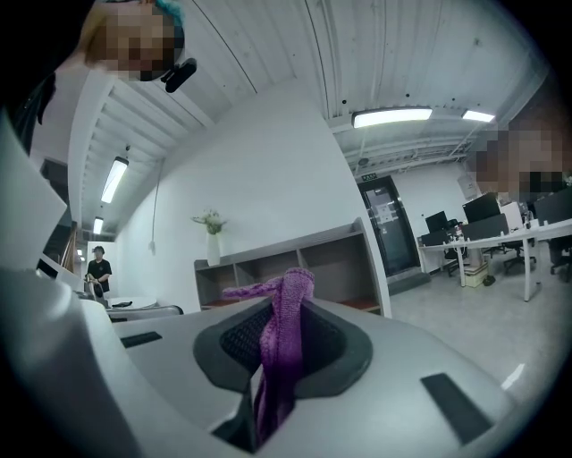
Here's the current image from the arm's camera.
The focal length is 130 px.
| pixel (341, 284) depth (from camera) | 54.9 cm |
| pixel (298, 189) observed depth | 68.6 cm |
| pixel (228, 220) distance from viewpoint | 79.0 cm |
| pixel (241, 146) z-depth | 87.9 cm |
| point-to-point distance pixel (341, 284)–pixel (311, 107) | 113.9 cm |
